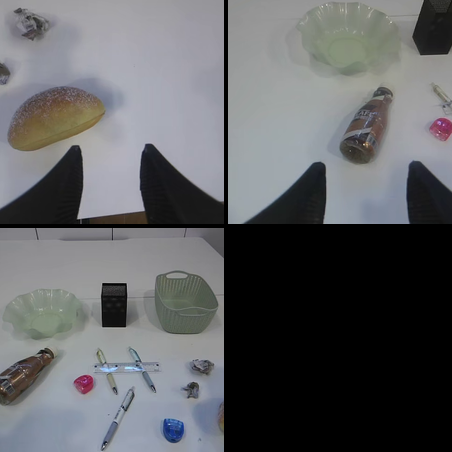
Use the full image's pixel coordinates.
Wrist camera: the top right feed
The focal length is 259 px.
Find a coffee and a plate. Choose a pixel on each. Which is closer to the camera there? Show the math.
Coffee: at (366, 126), depth ≈ 40.1 cm
Plate: at (346, 34), depth ≈ 62.0 cm
Depths: 40.1 < 62.0
Answer: coffee
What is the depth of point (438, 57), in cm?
61.8
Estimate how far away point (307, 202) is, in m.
0.086
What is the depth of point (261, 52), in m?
0.554
